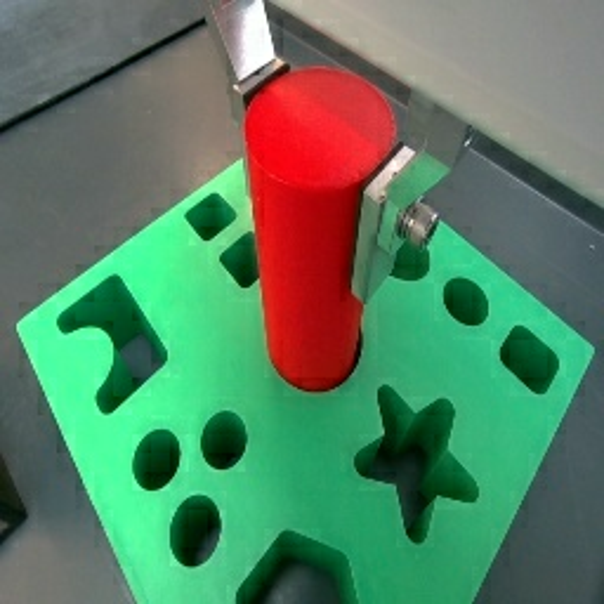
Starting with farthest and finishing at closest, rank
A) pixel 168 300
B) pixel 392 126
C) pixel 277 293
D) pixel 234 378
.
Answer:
pixel 168 300
pixel 234 378
pixel 277 293
pixel 392 126

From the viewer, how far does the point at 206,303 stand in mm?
213

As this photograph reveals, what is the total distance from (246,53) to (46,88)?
37.4 centimetres

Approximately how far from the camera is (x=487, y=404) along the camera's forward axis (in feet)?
0.612

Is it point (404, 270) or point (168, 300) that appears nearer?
point (168, 300)

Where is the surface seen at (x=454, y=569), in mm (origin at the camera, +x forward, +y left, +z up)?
(152, -66, -84)

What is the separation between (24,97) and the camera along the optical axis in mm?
377

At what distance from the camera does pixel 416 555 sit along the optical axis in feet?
0.508

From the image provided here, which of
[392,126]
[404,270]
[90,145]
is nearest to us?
[392,126]

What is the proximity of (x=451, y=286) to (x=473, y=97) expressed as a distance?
0.171 m

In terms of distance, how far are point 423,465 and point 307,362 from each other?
104 mm

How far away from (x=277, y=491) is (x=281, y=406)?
1.23 inches

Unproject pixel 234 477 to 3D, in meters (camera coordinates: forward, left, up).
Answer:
(0.168, 0.028, -0.061)

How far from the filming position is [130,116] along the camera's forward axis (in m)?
0.383

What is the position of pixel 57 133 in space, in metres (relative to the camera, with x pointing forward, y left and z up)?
(0.369, 0.240, 0.128)

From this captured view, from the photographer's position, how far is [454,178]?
1.136ft

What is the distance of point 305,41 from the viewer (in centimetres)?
45.6

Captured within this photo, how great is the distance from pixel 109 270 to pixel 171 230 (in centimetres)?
4.1

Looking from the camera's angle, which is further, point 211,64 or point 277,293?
point 211,64

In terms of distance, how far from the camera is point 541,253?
0.303 m

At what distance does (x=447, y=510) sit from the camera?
0.163 meters

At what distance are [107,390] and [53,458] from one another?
0.067m

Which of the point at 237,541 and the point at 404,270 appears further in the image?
the point at 404,270
